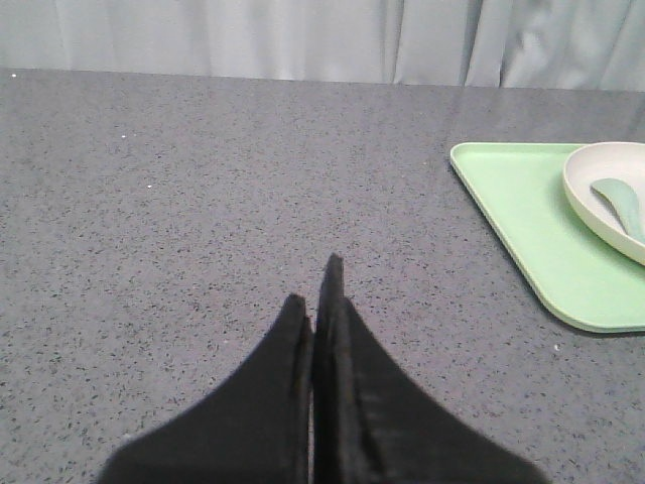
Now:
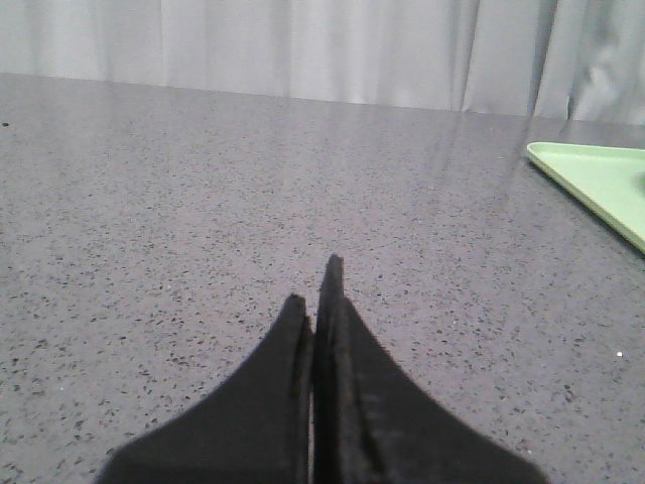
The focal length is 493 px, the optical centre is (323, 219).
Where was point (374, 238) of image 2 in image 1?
hidden
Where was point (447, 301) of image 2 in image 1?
hidden
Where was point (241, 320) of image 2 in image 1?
hidden
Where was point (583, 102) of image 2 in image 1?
[514, 68]
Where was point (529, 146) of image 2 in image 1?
[453, 150]
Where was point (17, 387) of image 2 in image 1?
out of view
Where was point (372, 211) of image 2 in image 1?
[288, 268]
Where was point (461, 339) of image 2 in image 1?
hidden
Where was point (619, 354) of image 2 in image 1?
hidden
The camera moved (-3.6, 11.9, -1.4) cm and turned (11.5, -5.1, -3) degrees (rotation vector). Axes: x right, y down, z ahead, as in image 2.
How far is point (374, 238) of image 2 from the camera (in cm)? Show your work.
In image 1: hidden, so can't triangulate
Estimated depth ≈ 34.0 cm
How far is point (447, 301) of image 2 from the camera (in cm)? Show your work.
In image 1: hidden, so can't triangulate
Estimated depth ≈ 27.7 cm
